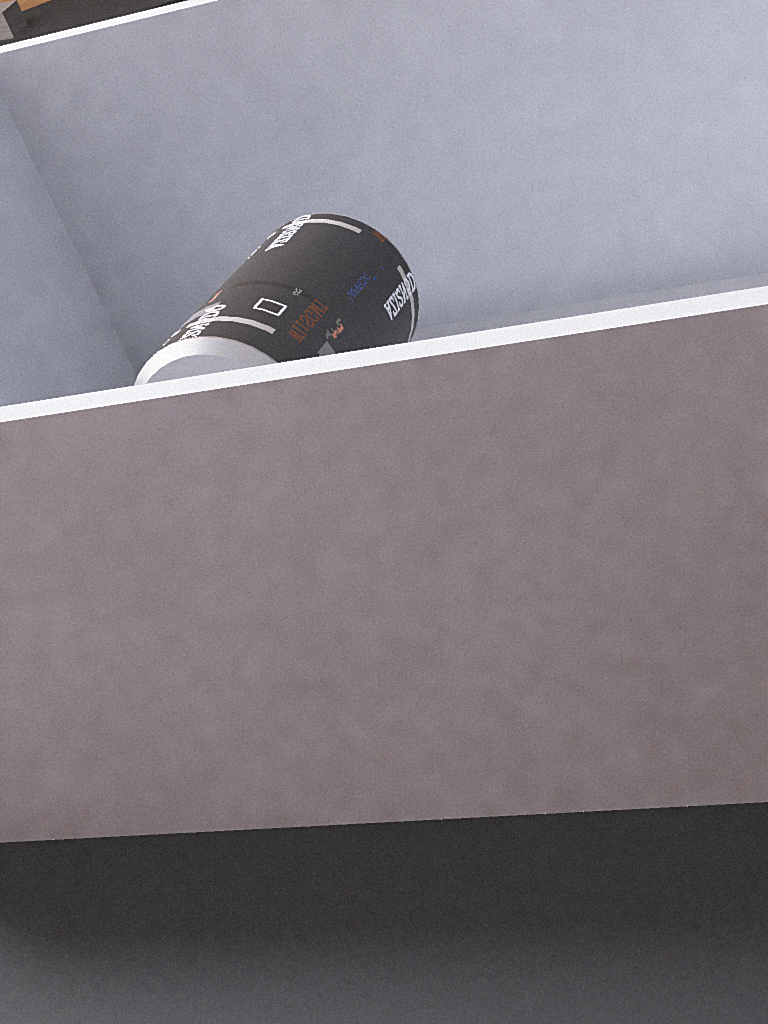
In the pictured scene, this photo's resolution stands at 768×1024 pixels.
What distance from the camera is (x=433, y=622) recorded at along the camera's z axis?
511mm

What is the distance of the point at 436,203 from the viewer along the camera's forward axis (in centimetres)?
76.3

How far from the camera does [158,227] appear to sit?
80.2 centimetres

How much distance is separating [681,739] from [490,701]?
0.184 feet

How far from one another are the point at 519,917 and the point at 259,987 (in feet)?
0.266

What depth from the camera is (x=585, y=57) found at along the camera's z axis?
706 millimetres

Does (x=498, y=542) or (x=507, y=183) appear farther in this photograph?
(x=507, y=183)

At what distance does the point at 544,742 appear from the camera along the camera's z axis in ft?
1.746

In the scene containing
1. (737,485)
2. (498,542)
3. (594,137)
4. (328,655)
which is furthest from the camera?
(594,137)

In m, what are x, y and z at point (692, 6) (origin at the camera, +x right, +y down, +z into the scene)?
(0.117, -0.192, 0.683)

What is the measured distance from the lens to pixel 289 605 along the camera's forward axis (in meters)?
0.519

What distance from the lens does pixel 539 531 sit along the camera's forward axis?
480mm

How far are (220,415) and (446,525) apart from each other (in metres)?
0.068

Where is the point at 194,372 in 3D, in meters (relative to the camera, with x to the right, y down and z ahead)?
(-0.060, -0.044, 0.568)

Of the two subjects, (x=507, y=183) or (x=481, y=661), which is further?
(x=507, y=183)

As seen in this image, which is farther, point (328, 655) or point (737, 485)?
point (328, 655)

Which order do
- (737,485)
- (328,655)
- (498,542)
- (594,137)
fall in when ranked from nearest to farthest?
(737,485), (498,542), (328,655), (594,137)

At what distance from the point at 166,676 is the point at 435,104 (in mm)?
297

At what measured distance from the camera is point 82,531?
0.518 meters

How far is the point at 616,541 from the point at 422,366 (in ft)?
0.237

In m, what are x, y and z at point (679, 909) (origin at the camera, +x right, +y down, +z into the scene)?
(0.084, 0.112, 0.508)

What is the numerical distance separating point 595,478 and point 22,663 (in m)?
0.202

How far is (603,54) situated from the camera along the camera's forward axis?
2.307 feet
